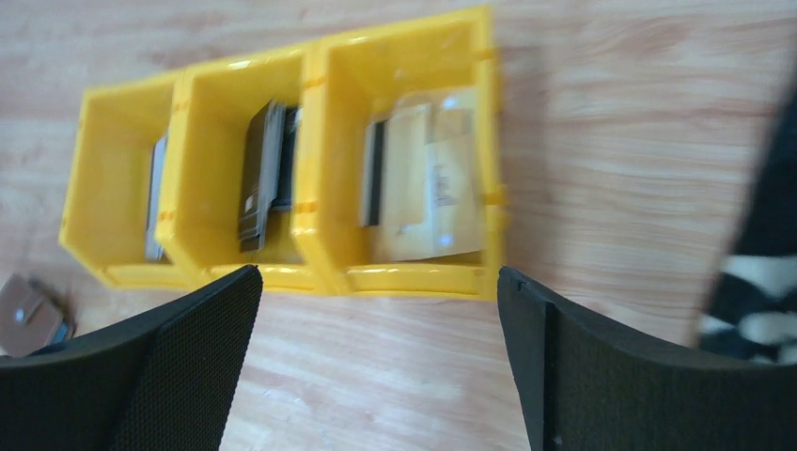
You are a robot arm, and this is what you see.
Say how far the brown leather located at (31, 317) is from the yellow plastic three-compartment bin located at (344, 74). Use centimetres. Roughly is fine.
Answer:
42
